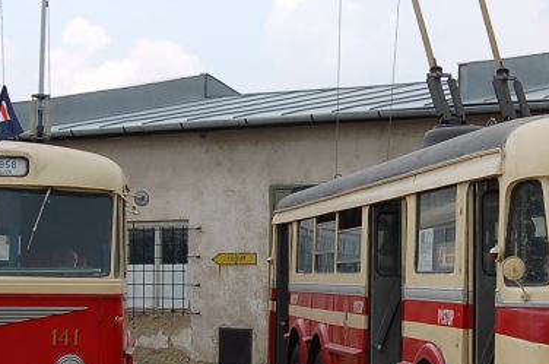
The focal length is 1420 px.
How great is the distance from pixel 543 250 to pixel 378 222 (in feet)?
11.4

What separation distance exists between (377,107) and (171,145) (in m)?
3.64

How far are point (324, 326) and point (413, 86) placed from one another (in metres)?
11.9

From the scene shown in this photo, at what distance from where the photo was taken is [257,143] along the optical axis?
2182 cm

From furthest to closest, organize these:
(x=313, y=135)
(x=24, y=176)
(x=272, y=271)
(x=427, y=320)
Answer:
(x=313, y=135)
(x=272, y=271)
(x=24, y=176)
(x=427, y=320)

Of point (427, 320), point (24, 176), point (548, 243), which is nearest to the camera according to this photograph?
point (548, 243)

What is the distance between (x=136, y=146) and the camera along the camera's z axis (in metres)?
23.0

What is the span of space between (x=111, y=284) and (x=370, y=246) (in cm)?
204

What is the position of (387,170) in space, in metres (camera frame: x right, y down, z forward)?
(0.86, -0.09, 10.85)

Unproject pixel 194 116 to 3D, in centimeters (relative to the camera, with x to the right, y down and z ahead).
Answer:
(-132, -110, 2395)

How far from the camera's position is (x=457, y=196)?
8.82m

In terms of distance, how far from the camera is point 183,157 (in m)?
22.5

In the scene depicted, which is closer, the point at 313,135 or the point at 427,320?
the point at 427,320

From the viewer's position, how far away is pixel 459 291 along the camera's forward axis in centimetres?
862

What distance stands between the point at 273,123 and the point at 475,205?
1307cm

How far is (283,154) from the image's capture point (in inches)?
850

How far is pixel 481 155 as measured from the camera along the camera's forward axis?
27.5ft

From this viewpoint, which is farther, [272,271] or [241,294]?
[241,294]

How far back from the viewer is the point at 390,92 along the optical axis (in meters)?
24.0

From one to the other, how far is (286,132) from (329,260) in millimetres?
9075

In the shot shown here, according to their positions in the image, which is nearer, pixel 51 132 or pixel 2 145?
pixel 2 145

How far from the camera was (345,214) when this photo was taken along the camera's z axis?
12.1m

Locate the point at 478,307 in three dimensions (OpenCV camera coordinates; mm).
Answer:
(1222, 756, 8481)
